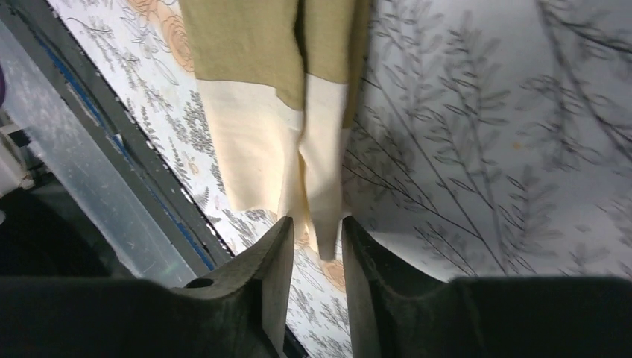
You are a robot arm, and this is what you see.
Input: Given point [262, 199] and point [433, 155], return the one farther from the camera.
Output: Point [262, 199]
Input: Taking point [378, 256] as the closer one, how much farther is point [156, 19] in inches? Roughly is fine.
Output: ~3 inches
Input: Which is nearest the camera out of point [314, 121] and point [153, 161]?
Output: Point [314, 121]
Input: How far are point [495, 69] and point [378, 256] from each other in inches? Roughly is fine.
Output: ~2 inches
Input: Please compute the straight-line distance between point [153, 161] and point [156, 19]. Give it in inches. Roughly is fine.
Output: ~5 inches
Input: What depth does the camera see point [495, 69] at in inches? Roughly is fine.
Output: ~3 inches
Input: Estimate the distance that separates point [314, 121] and point [262, 199]. Give it in inches. Roughly is fine.
Output: ~3 inches
